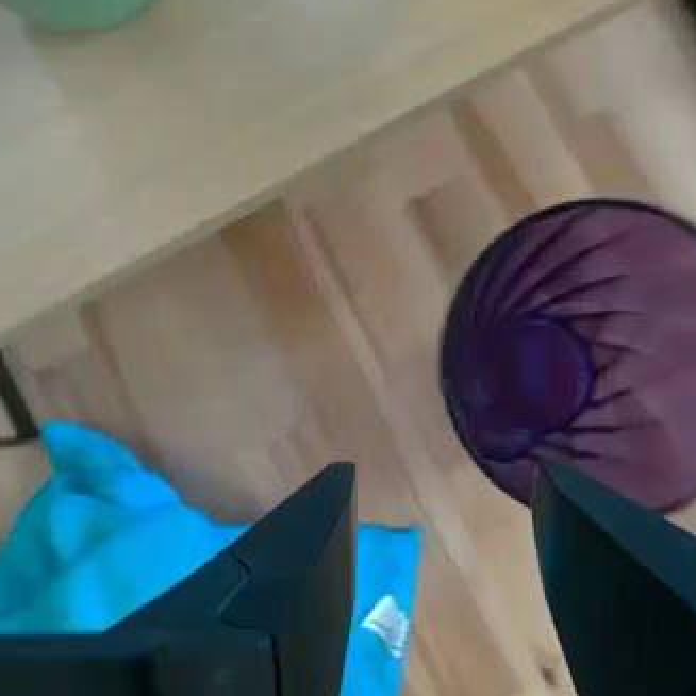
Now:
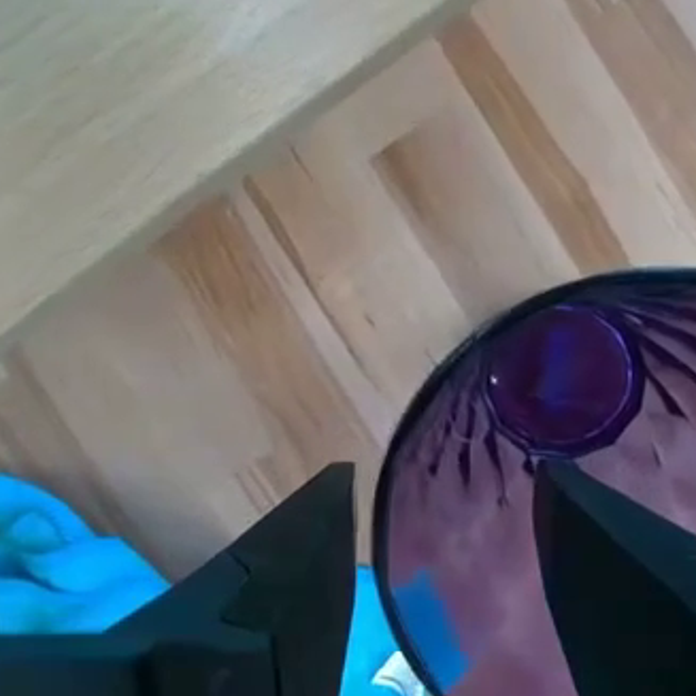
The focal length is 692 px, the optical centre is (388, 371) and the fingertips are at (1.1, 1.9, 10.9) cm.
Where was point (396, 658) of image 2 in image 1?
[385, 601]
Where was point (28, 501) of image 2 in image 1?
[91, 439]
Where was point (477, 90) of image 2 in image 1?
[485, 165]
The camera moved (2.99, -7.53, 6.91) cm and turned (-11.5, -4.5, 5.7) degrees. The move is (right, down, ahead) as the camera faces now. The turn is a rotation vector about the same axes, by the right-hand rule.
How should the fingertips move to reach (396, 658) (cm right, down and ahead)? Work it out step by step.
Same point in image 1: (385, 601)
Lens distortion: small
Corrected for the turn = (385, 601) rotated by (11.5, 4.5, -5.7) degrees = (454, 452)
Shift in y = 452 - 658 = -206 px
Pixels from centre = 452 - 371 = 81 px
Depth = (focal length * move down - pixels from centre * move ahead) / shift = (692 * (-7.53) - 81 * 6.91) / (-206) = (-5210.76 - 559.71) / (-206) = -5770.47 / (-206) = 28.0 cm
Right of the camera = (x - centre x) * depth / focal length = (396 - 388) * 28.0 / 692 = 0.3 cm
Down from the camera = (y - centre y) * depth / focal length = (658 - 371) * 28.0 / 692 = 11.6 cm
Offset = (right, down, depth) - fingertips = (0.3, 11.6, 28.0) - (1.1, 1.9, 10.9) = (-0.8, 9.7, 17.1) cm
Is that point where the fingertips would close? no
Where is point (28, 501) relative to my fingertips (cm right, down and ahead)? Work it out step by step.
Same point in image 1: (91, 439)
Lens distortion: small
Corrected for the turn = (91, 439) rotated by (11.5, 4.5, -5.7) degrees = (155, 325)
Shift in y = 325 - 501 = -176 px
Pixels from centre = 325 - 371 = -46 px
Depth = (focal length * move down - pixels from centre * move ahead) / shift = (692 * (-7.53) - (-46) * 6.91) / (-176) = (-5210.76 - (-317.86)) / (-176) = -4892.9 / (-176) = 27.8 cm
Right of the camera ~ -14.6 cm
Down from the camera ~ 5.3 cm
Offset = (right, down, depth) - fingertips = (-14.6, 5.3, 27.8) - (1.1, 1.9, 10.9) = (-15.7, 3.4, 16.9) cm
Is that point where the fingertips would close? no
